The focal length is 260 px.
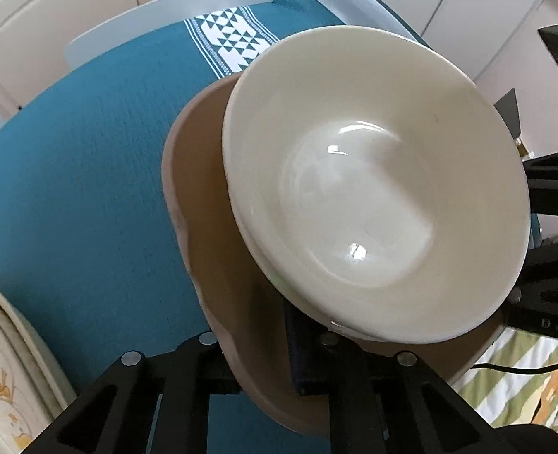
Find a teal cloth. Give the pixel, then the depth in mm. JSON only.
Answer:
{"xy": [74, 179], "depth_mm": 125}

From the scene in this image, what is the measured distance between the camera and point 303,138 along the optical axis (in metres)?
0.124

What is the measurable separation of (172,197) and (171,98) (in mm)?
104

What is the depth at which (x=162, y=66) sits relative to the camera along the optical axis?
154 mm

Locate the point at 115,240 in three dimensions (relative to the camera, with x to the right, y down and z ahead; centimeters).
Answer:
(-9.1, 0.7, 12.1)

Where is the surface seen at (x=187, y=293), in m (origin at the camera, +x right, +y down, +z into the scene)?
(-0.046, 0.034, 0.120)

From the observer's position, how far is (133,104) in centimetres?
14.3

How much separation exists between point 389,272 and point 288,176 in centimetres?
6.7

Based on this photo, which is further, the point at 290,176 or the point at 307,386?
the point at 290,176

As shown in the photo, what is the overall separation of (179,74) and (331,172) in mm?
134

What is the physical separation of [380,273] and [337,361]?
2.14 inches

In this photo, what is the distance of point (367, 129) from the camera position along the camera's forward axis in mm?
123

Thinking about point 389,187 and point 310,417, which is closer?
point 310,417

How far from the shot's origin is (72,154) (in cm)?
12.9

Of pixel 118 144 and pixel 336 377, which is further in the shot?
pixel 118 144

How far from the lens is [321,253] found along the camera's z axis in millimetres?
112

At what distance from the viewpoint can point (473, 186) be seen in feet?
0.315

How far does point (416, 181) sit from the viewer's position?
121 millimetres
